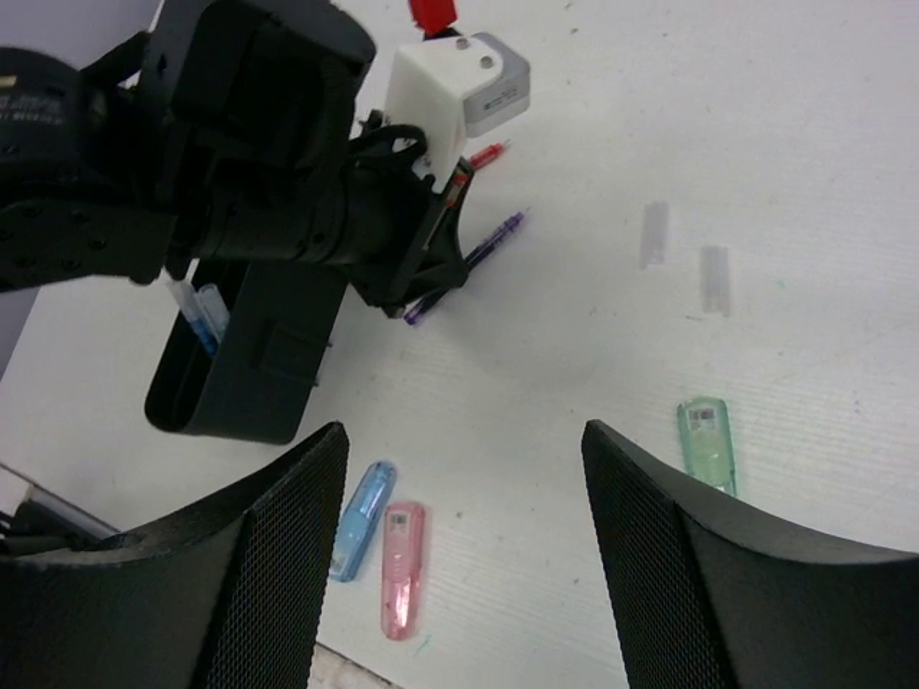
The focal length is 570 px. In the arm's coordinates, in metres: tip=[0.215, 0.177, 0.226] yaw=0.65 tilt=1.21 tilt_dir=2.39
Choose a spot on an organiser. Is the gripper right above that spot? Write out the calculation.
Organiser: pixel (246, 373)
Spot straight below the gripper: (620, 480)
Offset right in the picture ~ -0.230 m
Offset up in the picture ~ 0.071 m
Picture right, in the arm's axes = (cos(yaw), sin(yaw)) = (cos(0.65), sin(0.65)) = (0.796, 0.605)
Picture up, in the arm's axes = (-sin(yaw), cos(yaw)) = (-0.605, 0.796)
Move = offset right * picture right + offset up * picture up = -0.230 * (0.796, 0.605) + 0.071 * (-0.605, 0.796) = (-0.226, -0.083) m
New position = tip + move = (0.215, 0.177) + (-0.226, -0.083) = (-0.011, 0.094) m
Distance to move = sqrt((-0.226)**2 + (-0.083)**2) = 0.241 m
Lined up (within 0.02 m)? 0.241 >= 0.02, so no
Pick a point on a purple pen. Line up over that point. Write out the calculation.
Purple pen: pixel (481, 251)
Spot straight below the gripper: (620, 480)
Offset right in the picture ~ -0.086 m
Offset up in the picture ~ 0.165 m
Picture right, in the arm's axes = (cos(yaw), sin(yaw)) = (cos(0.65), sin(0.65)) = (0.796, 0.605)
Picture up, in the arm's axes = (-sin(yaw), cos(yaw)) = (-0.605, 0.796)
Move = offset right * picture right + offset up * picture up = -0.086 * (0.796, 0.605) + 0.165 * (-0.605, 0.796) = (-0.168, 0.079) m
New position = tip + move = (0.215, 0.177) + (-0.168, 0.079) = (0.047, 0.256) m
Distance to move = sqrt((-0.168)**2 + 0.079**2) = 0.186 m
Already lined up (within 0.02 m)? 0.186 >= 0.02, so no
